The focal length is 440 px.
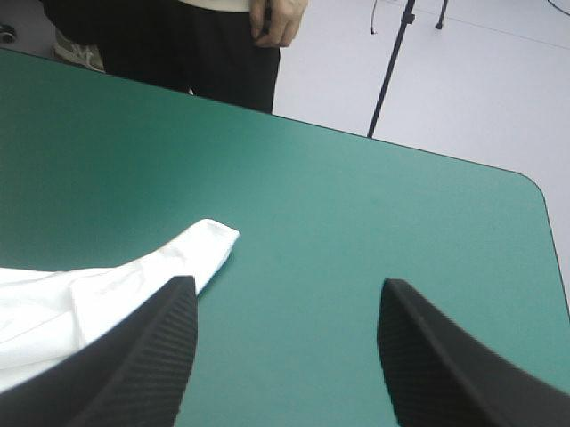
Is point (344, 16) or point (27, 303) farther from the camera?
point (344, 16)

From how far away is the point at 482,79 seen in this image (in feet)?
6.165

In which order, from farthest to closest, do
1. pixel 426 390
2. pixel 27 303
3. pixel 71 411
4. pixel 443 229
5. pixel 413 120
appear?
pixel 413 120 > pixel 443 229 > pixel 27 303 > pixel 426 390 > pixel 71 411

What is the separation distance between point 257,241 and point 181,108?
184 millimetres

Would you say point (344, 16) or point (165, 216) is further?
point (344, 16)

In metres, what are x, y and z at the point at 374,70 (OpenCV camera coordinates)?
(0.374, -0.507, 1.828)

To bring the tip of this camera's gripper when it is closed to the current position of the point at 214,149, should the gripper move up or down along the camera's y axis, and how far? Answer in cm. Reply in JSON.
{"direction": "up", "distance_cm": 8.0}

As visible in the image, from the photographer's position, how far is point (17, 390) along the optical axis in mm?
67

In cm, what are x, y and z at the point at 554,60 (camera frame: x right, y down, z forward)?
(125.0, -61.2, 205.3)

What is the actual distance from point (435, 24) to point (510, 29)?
40.4 centimetres

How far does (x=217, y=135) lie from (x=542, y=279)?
0.374 metres

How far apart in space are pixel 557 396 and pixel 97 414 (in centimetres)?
6.9

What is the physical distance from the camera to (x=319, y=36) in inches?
74.27

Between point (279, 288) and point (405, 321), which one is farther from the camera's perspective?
point (279, 288)

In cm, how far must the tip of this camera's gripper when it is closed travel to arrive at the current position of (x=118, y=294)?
27.7

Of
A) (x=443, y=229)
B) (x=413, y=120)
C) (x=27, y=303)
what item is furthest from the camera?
(x=413, y=120)

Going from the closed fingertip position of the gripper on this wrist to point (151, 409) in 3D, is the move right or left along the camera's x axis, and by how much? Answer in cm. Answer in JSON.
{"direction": "left", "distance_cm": 2.7}

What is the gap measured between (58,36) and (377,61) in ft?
3.969

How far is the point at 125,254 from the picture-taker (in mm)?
394

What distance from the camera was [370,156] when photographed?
510 mm

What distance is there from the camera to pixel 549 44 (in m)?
2.127

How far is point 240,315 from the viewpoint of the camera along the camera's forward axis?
0.383 meters

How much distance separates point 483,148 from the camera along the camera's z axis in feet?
5.429

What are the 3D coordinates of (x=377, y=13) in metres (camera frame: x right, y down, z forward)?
(0.431, -0.832, 2.053)

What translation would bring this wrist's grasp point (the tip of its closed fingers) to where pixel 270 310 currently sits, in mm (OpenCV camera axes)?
(-14, 72, 269)

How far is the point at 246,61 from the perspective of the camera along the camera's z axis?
2.370ft

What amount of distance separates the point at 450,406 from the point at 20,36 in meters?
1.890
